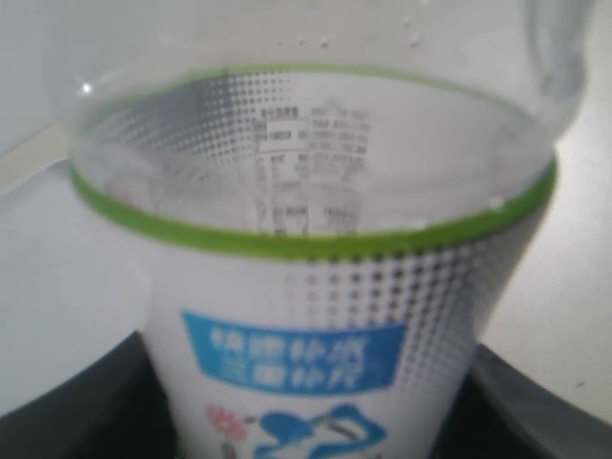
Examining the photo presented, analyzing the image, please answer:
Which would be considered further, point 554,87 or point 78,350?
point 554,87

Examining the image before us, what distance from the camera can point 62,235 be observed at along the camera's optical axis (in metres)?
0.33

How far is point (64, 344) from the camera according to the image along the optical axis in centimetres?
24.6

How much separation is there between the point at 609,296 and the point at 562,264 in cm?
2.5

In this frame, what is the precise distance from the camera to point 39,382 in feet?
0.75

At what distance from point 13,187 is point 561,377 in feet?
1.35

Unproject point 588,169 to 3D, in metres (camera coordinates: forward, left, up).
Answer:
(0.295, -0.176, 0.024)

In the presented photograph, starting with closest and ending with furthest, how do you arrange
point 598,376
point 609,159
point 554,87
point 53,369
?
point 598,376 → point 53,369 → point 609,159 → point 554,87

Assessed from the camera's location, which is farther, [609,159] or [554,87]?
[554,87]

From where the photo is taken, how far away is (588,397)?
0.18m

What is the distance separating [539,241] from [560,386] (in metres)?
0.09

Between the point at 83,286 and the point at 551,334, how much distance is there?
249mm

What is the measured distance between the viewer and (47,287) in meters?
0.28

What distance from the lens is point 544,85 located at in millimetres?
390

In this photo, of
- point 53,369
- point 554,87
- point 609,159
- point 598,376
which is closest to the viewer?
point 598,376

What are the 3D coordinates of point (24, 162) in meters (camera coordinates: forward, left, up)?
(0.438, 0.258, 0.043)

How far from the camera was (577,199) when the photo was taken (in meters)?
0.27

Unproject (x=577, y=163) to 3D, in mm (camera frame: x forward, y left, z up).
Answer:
(303, -174, 29)

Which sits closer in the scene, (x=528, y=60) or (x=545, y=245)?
(x=545, y=245)

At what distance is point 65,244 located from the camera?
0.32m

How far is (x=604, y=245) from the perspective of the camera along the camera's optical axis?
0.24 m

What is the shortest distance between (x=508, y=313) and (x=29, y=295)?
0.27 meters
